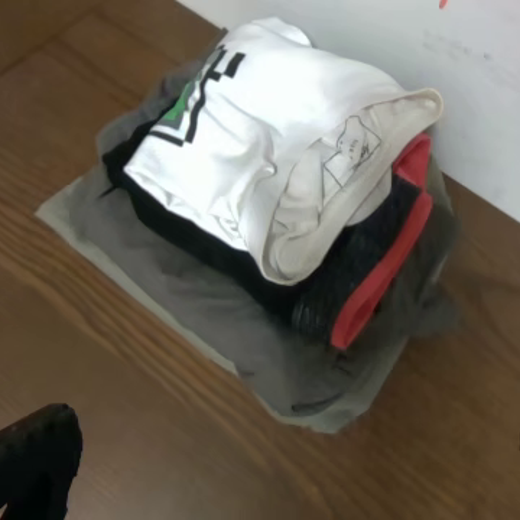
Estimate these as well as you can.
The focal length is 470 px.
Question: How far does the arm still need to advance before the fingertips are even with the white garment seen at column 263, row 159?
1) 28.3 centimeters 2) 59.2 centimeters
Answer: 1

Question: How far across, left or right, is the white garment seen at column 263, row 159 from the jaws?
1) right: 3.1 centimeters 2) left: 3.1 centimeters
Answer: 2

